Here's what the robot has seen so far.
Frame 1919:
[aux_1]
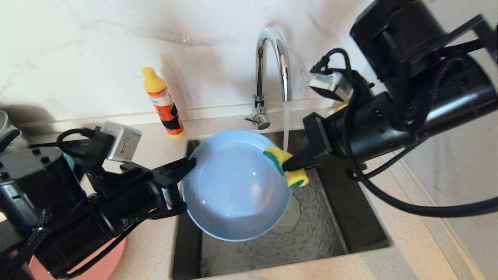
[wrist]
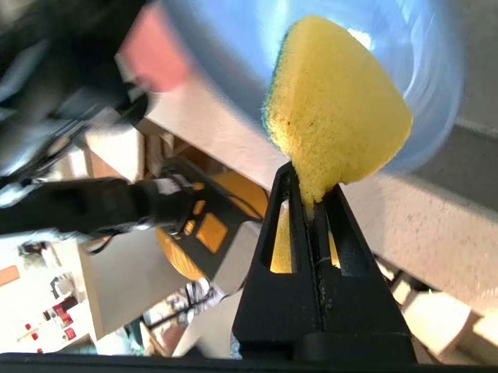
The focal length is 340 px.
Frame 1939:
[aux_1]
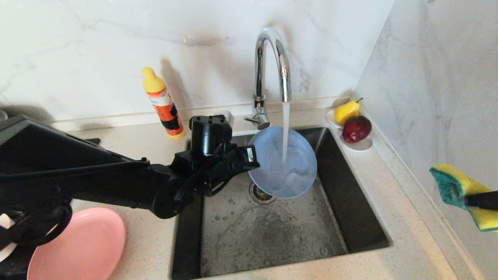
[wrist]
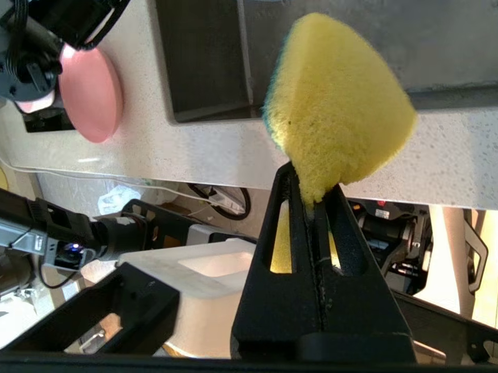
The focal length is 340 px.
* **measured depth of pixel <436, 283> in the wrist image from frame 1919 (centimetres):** 32.1
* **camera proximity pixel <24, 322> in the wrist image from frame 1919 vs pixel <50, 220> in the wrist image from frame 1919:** pixel <50, 220> in the wrist image from frame 1919
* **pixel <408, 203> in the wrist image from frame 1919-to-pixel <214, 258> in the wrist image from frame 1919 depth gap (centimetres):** 25.7
